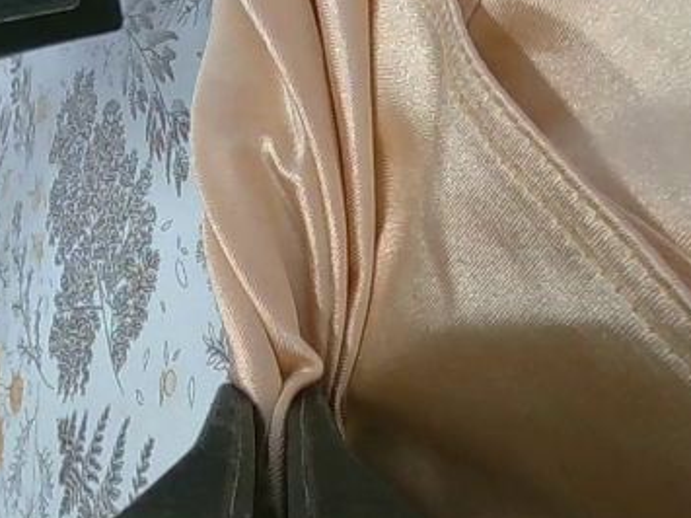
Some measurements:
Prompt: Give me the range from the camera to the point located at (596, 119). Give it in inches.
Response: 4.7 in

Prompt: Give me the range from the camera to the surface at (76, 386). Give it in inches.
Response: 11.0 in

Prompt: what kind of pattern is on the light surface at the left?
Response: plant and leaf drawings

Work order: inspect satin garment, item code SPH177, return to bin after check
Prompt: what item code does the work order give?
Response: The item code is SPH177.

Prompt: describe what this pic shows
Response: A dark gripper is pinching a fold of shiny peach-colored fabric above a light surface printed with plants.

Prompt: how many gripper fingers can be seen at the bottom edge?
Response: two

